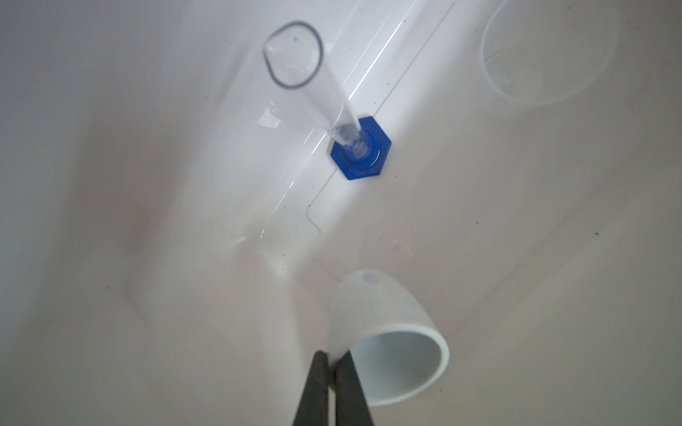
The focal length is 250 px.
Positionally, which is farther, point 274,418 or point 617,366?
point 617,366

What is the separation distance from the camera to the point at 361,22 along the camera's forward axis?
169 mm

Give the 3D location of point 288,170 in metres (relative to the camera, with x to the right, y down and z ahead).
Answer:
(-0.041, -0.030, 0.190)

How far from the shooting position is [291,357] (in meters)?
0.149

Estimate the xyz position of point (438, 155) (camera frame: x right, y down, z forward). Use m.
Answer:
(0.067, -0.037, 0.177)

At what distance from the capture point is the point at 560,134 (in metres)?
0.163

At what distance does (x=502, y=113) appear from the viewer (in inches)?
6.64

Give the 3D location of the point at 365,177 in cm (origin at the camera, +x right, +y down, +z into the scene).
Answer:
(1.8, -2.5, 18.8)

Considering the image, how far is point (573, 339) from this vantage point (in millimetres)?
169

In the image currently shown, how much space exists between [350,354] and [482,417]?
0.166m

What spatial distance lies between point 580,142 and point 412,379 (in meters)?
0.169

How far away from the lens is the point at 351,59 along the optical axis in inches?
6.82

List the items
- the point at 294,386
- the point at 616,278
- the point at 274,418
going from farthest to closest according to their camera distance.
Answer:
the point at 616,278 > the point at 294,386 > the point at 274,418

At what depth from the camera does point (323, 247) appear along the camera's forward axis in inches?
7.77

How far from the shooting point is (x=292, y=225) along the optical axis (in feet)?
0.657

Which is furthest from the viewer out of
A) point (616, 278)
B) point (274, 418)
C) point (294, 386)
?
point (616, 278)

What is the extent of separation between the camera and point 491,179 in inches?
6.78

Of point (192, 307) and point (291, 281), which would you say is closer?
point (192, 307)

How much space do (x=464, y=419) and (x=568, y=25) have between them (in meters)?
0.254

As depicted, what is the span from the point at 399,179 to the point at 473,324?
0.109 m

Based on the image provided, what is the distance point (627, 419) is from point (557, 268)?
3.93 inches
